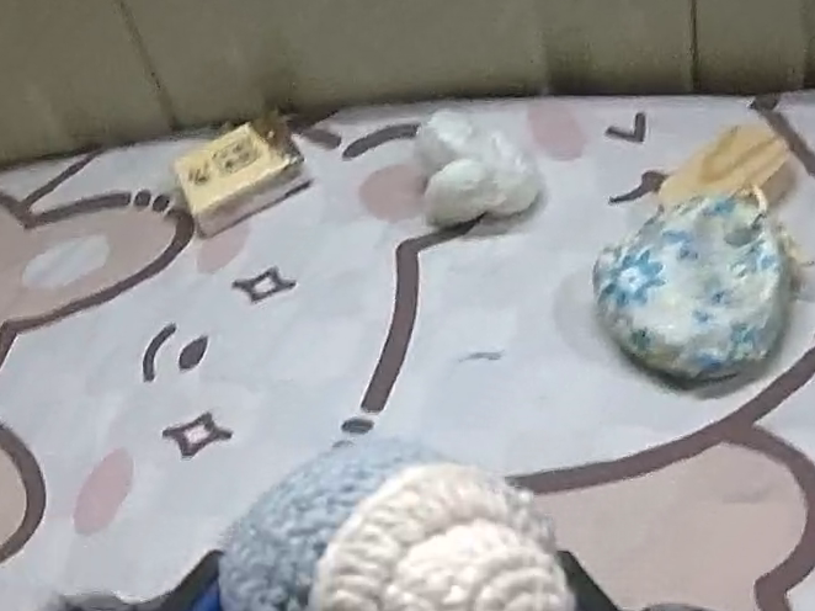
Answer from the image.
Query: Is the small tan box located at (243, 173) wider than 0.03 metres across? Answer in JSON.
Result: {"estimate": true}
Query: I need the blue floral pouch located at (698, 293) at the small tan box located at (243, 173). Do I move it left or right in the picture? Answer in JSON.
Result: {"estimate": "left"}
